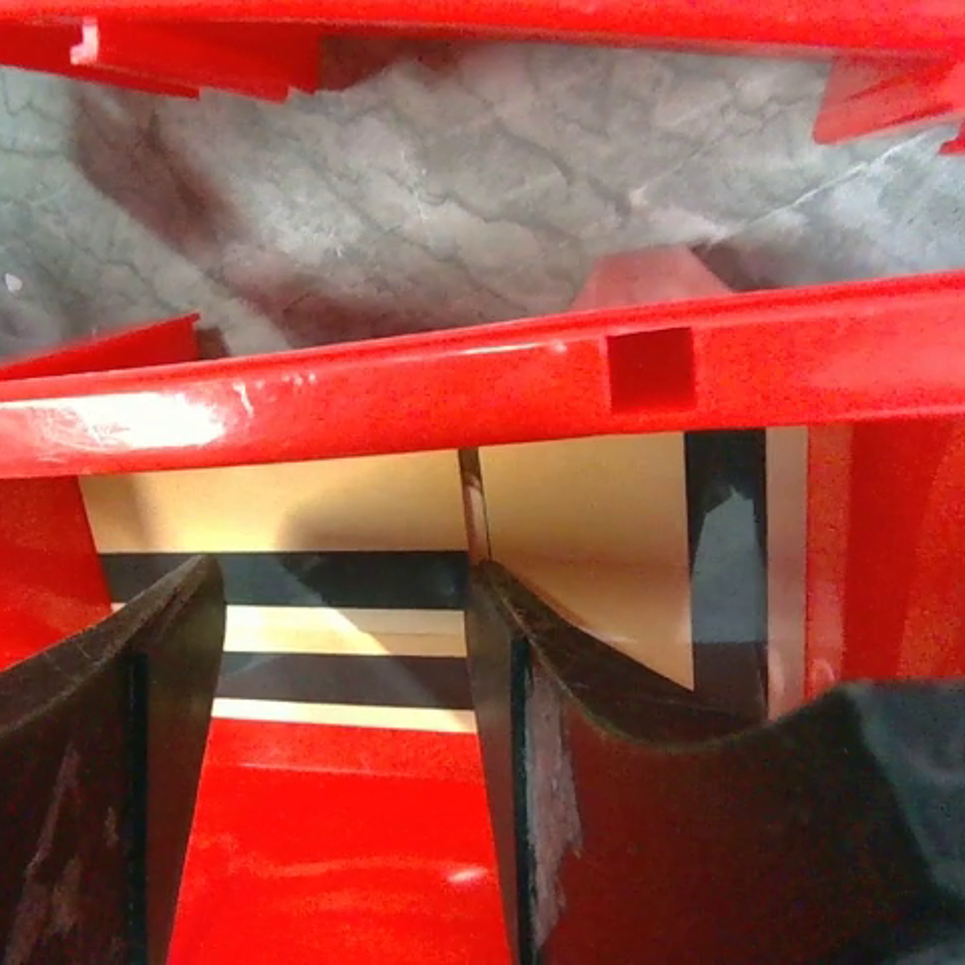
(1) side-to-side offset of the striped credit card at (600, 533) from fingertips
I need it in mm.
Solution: Estimate: 46 millimeters to the right.
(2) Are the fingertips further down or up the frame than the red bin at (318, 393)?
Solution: The fingertips are further down in the frame.
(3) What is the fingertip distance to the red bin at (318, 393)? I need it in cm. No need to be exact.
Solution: About 7 centimeters from the red bin at (318, 393).
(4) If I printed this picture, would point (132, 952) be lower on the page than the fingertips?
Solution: Yes.
